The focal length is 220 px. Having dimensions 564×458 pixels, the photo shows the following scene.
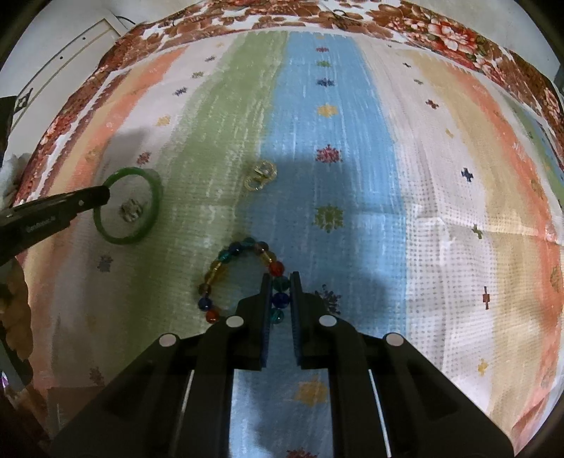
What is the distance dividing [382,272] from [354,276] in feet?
0.065

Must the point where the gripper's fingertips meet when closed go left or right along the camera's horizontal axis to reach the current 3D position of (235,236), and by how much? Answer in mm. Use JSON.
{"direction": "left", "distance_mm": 34}

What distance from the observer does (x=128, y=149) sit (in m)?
0.205

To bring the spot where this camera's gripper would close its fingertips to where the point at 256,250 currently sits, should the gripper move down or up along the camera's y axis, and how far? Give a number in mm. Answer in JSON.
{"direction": "up", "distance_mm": 21}

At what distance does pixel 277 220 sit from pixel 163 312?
0.362 feet

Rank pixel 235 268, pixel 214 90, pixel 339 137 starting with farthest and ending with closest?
pixel 214 90, pixel 339 137, pixel 235 268

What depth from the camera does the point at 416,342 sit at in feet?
0.358

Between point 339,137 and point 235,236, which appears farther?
point 339,137

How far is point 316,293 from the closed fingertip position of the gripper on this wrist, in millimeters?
21

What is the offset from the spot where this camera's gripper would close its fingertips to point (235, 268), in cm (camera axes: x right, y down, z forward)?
(-3.2, -0.9, 1.3)

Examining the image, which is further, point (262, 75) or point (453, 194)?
point (262, 75)

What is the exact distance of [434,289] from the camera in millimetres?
121

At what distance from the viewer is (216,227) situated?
0.509 feet

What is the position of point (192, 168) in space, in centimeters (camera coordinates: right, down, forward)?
(-8.1, -5.4, 18.0)

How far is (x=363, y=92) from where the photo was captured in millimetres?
203

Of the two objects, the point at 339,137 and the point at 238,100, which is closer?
the point at 339,137

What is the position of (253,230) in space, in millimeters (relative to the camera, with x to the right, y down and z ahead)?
(-20, 2, 152)

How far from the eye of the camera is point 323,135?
180 millimetres

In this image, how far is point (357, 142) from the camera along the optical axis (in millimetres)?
174

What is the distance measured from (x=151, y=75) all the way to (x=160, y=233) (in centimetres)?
37.0

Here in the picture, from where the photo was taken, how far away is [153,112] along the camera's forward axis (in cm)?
22.7

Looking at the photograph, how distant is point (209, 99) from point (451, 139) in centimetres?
28.5

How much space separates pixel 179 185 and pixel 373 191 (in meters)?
0.163

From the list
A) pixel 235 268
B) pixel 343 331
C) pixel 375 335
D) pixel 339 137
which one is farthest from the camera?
pixel 339 137

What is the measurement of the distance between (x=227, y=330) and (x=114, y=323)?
5.76 inches

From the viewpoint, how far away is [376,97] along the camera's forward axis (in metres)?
0.197

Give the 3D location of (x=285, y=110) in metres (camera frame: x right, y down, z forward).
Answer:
(0.003, -0.120, 0.198)
